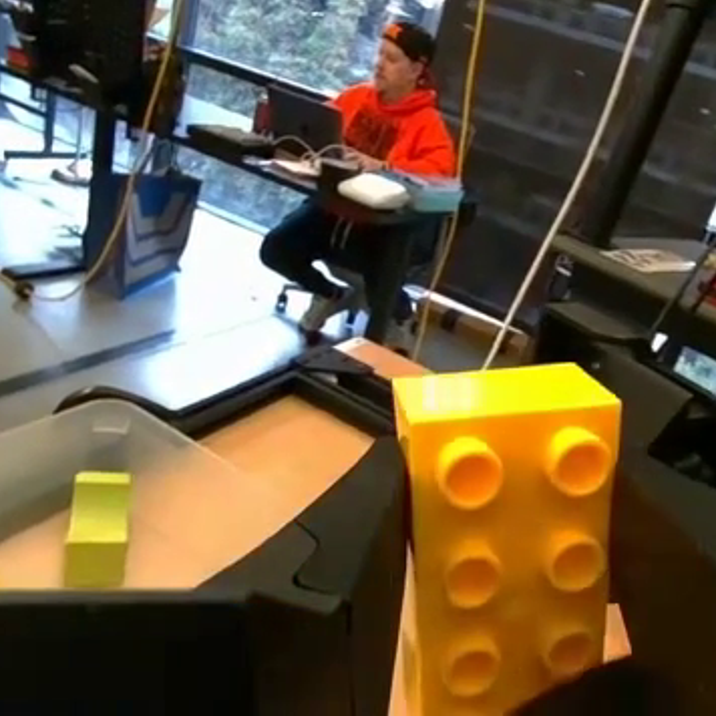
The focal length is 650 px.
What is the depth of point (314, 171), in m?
1.95
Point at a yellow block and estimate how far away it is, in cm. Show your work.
Location: (103, 487)
Edge pixels: (69, 527), (127, 532)
Span in pixels = √((127 − 69)² + (532 − 527)²) = 58 px
True span ≈ 3.1 cm
Distance = focal length × true span ÷ span in pixels = 650 × 3.1 ÷ 58 = 34.7 cm
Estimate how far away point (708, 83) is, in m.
2.85
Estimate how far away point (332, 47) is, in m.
3.23
